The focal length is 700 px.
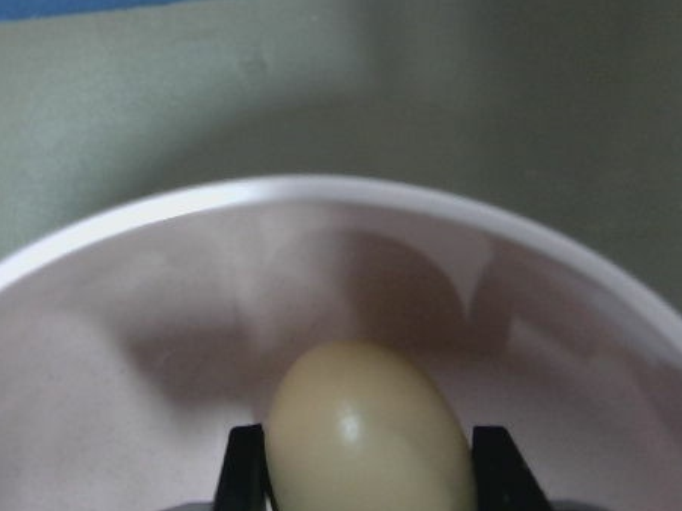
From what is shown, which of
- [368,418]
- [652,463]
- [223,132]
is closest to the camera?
[368,418]

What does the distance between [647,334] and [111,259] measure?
12.8 cm

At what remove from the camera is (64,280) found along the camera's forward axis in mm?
159

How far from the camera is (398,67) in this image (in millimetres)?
155

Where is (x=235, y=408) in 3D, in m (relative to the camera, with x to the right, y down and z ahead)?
(-0.025, 0.036, 0.167)

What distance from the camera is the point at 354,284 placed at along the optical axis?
163 millimetres

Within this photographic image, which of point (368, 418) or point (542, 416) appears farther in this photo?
point (542, 416)

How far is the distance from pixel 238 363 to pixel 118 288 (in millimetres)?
33

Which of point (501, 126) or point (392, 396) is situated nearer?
point (392, 396)

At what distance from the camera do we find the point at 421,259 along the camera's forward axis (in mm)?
163

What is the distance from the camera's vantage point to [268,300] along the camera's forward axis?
0.162 m

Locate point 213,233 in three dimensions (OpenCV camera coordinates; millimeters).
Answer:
(-29, -5, 159)

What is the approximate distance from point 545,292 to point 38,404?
123mm

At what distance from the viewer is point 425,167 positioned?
0.161 meters

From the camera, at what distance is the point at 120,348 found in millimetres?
164

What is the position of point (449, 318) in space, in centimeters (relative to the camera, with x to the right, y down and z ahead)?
(2.5, 1.5, 16.6)

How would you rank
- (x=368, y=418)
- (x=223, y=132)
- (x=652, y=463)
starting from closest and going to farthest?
(x=368, y=418) < (x=223, y=132) < (x=652, y=463)

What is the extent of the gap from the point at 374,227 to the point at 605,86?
0.061 metres

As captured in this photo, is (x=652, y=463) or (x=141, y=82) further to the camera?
(x=652, y=463)

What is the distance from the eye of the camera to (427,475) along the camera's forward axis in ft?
0.441

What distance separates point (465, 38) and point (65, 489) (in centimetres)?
14.1

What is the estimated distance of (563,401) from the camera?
17.0 centimetres
